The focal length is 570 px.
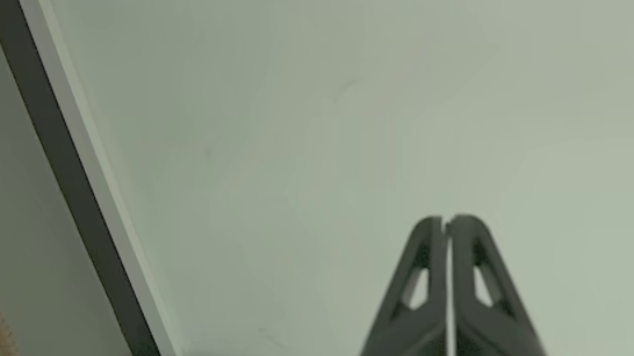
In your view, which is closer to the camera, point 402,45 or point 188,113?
point 402,45

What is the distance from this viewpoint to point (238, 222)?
0.729 meters

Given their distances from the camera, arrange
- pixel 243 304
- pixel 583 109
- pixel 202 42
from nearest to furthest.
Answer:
pixel 583 109 → pixel 202 42 → pixel 243 304

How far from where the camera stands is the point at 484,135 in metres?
0.600

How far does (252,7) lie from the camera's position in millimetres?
598

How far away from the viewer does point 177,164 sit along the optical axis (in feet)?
2.327

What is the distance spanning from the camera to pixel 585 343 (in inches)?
27.57

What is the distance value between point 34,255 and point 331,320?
14.11 inches

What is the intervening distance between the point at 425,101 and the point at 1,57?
459 millimetres

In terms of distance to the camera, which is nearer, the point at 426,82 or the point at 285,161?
the point at 426,82

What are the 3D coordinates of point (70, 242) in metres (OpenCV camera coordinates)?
(-0.300, 0.082, 0.773)

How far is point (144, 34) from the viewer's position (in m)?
0.641

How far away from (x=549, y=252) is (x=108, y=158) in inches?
21.24

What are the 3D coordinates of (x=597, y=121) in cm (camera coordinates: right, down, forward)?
(29.7, -6.2, 56.1)

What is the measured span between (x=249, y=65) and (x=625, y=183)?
435 mm

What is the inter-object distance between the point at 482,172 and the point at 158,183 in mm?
388

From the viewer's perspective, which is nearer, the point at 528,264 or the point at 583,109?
the point at 583,109

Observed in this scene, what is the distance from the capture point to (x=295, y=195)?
2.270 feet

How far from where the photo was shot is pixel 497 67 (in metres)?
0.563

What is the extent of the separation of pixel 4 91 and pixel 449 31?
48.4 centimetres

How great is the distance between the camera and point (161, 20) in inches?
24.76

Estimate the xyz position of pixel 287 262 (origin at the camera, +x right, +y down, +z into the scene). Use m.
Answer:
(-0.035, 0.108, 0.743)

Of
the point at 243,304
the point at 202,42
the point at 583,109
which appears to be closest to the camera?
the point at 583,109
